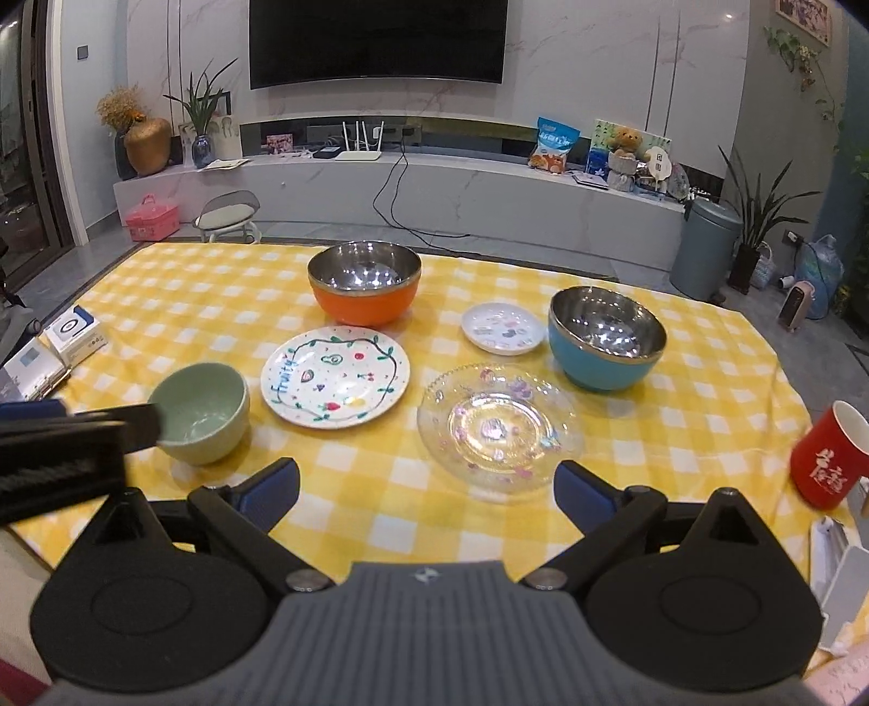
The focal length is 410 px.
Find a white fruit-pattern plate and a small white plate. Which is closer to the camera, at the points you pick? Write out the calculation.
White fruit-pattern plate: pixel (330, 376), depth ~ 38.8 cm
Small white plate: pixel (505, 329), depth ~ 46.6 cm
Compare the depths: 38.8 < 46.6
Closer: white fruit-pattern plate
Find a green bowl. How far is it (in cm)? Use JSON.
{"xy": [203, 403], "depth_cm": 32.6}
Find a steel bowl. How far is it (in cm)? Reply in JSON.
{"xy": [596, 351], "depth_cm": 34.2}
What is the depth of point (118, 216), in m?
1.947
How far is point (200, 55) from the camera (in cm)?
141.9
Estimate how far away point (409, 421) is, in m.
0.357
